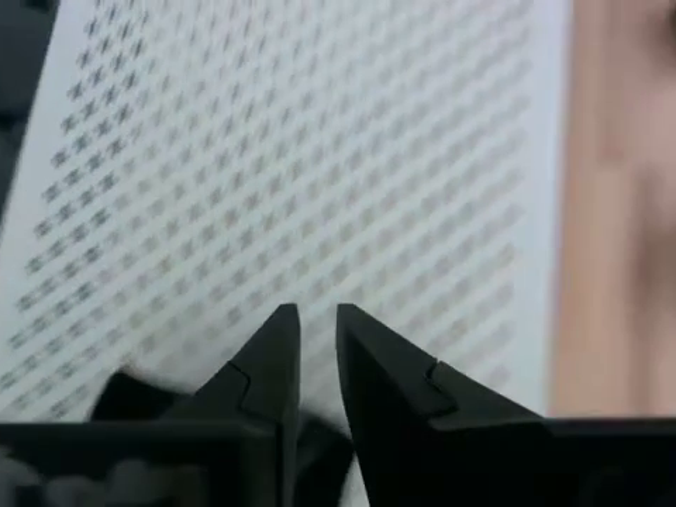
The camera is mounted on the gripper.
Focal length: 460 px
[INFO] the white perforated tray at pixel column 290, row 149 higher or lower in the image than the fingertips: higher
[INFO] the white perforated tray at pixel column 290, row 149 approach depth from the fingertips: 0.103 meters
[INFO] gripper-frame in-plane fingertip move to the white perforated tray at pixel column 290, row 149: left: 0.008 meters, up: 0.027 meters
